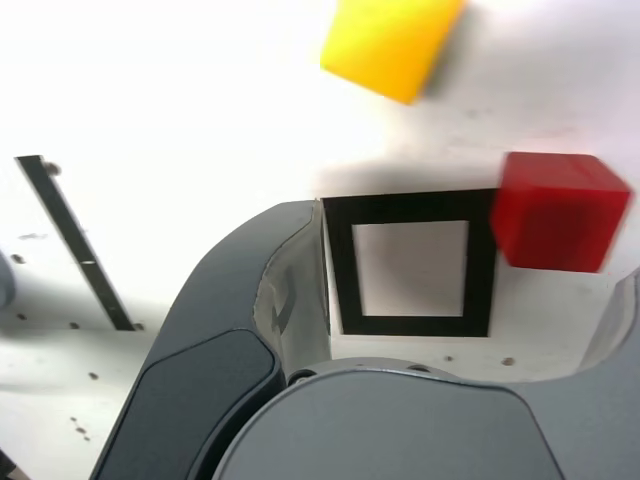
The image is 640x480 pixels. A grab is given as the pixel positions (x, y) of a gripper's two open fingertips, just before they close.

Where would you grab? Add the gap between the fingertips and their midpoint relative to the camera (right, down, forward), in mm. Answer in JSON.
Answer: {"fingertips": [[535, 109], [552, 272]], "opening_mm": 89, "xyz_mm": [109, -19, 185]}

